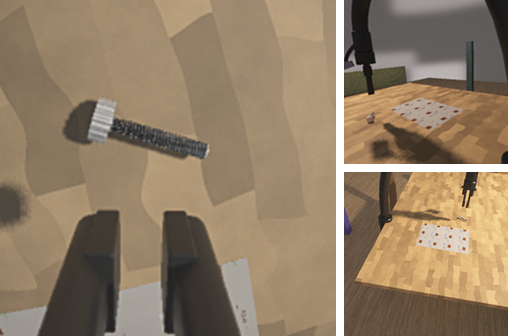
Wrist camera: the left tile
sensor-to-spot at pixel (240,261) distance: 25.3 cm
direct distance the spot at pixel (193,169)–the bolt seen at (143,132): 4.3 cm
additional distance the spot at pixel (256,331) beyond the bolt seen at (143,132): 6.9 cm
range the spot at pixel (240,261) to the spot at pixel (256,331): 6.8 cm
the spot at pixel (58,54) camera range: 20.4 cm
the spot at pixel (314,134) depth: 23.2 cm
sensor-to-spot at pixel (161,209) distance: 23.7 cm
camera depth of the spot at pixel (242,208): 24.2 cm
